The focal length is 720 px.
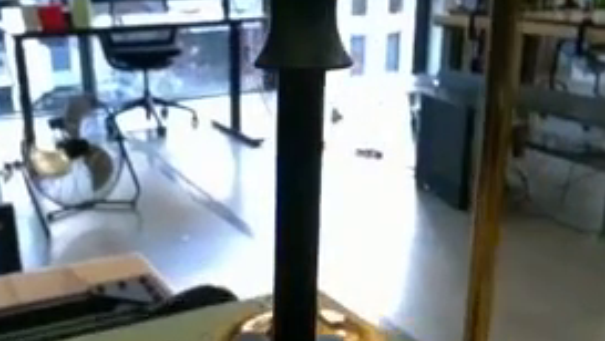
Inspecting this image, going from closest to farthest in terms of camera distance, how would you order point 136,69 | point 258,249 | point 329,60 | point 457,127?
point 329,60, point 258,249, point 457,127, point 136,69

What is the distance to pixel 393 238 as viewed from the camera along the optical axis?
3.143 meters

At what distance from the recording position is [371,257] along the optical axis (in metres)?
2.924

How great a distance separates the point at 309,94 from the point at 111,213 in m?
3.366

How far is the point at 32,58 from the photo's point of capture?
4249 millimetres

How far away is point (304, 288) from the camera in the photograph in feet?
0.300

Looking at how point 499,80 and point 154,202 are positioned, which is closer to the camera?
point 499,80

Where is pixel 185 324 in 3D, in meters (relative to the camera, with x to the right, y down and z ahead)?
(-0.051, 0.066, 0.302)

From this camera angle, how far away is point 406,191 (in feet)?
12.364

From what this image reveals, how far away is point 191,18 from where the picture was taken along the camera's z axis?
4562mm

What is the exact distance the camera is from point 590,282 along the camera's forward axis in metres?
2.685

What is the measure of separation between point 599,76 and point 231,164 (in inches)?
75.32

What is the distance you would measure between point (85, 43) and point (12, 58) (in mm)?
519

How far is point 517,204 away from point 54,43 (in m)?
2.737

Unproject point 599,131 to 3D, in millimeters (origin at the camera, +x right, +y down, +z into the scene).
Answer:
(1353, -167, 3491)

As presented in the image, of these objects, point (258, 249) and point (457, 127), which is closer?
point (258, 249)

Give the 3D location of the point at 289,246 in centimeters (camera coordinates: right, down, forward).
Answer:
(-0.2, 1.0, 9.0)

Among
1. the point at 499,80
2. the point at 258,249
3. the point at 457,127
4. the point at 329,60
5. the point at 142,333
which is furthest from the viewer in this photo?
the point at 457,127

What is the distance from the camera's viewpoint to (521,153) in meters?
3.626

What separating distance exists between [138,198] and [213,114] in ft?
4.544

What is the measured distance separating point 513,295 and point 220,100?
107.77 inches

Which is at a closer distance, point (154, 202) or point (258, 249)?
point (258, 249)

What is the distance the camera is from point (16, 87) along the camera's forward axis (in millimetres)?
3900
